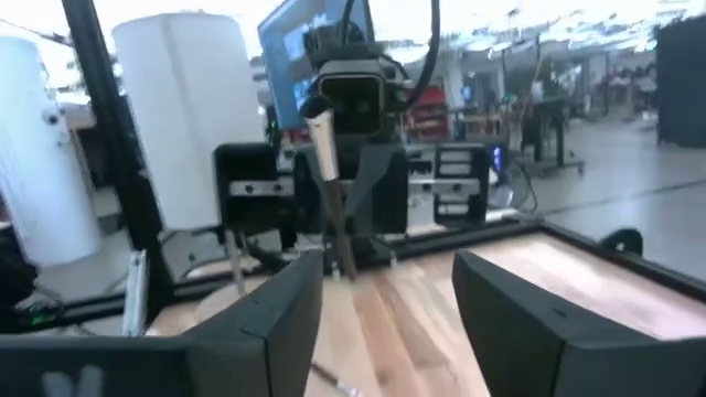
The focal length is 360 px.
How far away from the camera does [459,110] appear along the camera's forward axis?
15.154 feet

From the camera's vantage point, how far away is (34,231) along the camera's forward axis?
3.447m

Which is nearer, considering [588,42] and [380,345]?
[380,345]

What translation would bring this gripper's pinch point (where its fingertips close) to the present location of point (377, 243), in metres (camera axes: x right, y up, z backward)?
(0.036, -0.065, -0.586)

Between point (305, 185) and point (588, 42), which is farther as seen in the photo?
point (588, 42)

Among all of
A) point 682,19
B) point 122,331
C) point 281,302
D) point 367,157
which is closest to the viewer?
point 281,302

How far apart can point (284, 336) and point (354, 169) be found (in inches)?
7.38

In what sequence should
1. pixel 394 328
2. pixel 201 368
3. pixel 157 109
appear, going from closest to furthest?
1. pixel 201 368
2. pixel 157 109
3. pixel 394 328

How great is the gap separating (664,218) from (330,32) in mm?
3317

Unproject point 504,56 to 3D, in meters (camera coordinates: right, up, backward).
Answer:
(1.879, 1.789, -4.441)

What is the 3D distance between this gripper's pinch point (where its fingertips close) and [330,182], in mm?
98

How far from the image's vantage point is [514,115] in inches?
178.48

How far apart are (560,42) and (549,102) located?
2.357ft

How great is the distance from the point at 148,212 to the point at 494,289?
622 mm

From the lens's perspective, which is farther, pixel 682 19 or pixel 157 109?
pixel 682 19

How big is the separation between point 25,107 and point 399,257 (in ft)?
13.720

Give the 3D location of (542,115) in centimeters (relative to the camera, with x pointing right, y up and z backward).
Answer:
(238.6, 107.7, -451.4)

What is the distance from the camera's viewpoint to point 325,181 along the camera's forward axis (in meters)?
0.203

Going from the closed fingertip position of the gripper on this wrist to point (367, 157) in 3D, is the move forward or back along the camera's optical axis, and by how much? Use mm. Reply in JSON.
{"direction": "forward", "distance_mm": 114}

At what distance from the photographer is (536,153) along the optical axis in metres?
4.600

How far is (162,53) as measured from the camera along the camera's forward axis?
39.2 centimetres

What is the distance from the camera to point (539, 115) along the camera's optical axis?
14.826ft

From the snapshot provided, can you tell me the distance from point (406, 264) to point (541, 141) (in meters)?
4.607

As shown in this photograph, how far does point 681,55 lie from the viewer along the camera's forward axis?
414.8cm

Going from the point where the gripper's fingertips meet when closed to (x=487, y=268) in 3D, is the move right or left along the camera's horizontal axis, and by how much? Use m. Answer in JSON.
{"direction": "right", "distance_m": 0.023}

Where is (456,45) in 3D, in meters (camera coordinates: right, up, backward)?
(1.274, 1.927, -4.449)

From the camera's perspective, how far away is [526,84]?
14.673 ft
